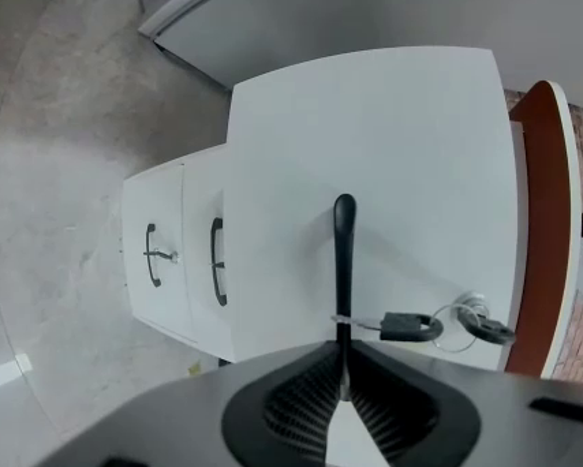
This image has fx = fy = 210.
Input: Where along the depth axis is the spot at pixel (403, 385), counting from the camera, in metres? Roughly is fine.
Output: 0.06m
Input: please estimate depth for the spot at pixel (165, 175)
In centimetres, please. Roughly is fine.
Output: 35cm
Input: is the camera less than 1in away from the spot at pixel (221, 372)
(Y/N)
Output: N
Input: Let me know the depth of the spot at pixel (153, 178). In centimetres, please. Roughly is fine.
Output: 37cm
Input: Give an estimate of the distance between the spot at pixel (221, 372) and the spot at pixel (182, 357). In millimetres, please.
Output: 648mm
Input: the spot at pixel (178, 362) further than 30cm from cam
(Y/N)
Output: Y
